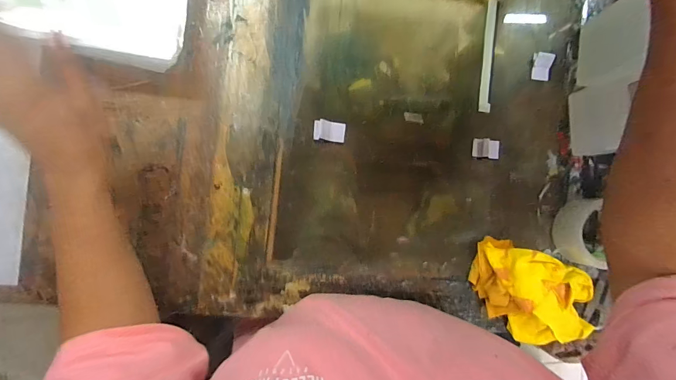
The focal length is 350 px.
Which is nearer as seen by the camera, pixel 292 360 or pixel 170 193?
pixel 292 360

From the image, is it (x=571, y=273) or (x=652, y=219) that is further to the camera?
(x=571, y=273)

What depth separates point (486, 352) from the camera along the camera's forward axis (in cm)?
31.4

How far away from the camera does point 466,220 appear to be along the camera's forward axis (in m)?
0.505

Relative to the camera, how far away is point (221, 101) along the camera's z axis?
0.478 m

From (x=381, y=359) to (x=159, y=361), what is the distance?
0.218 metres

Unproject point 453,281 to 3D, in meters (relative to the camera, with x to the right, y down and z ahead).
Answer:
(0.169, 0.135, 0.497)

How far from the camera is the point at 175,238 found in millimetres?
467

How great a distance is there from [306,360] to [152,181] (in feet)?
1.061

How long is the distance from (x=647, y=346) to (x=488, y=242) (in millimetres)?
255

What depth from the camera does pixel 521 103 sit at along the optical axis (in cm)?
51.5

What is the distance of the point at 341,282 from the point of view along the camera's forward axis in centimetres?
48.2

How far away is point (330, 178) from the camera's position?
615 mm

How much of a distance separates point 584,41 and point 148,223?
0.671 m

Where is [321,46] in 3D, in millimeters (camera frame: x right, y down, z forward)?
(-22, -204, 499)

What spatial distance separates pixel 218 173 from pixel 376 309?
276 millimetres

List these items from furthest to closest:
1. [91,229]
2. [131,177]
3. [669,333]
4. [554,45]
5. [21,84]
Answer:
1. [554,45]
2. [131,177]
3. [91,229]
4. [21,84]
5. [669,333]

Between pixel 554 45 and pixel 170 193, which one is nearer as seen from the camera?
pixel 170 193

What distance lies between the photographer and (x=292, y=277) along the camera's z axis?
0.478 m

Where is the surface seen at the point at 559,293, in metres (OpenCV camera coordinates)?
(0.312, 0.146, 0.471)

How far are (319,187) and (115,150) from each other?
30.3 cm

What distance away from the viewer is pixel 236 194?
475 millimetres

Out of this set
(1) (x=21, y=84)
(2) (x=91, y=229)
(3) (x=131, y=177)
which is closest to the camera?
(1) (x=21, y=84)
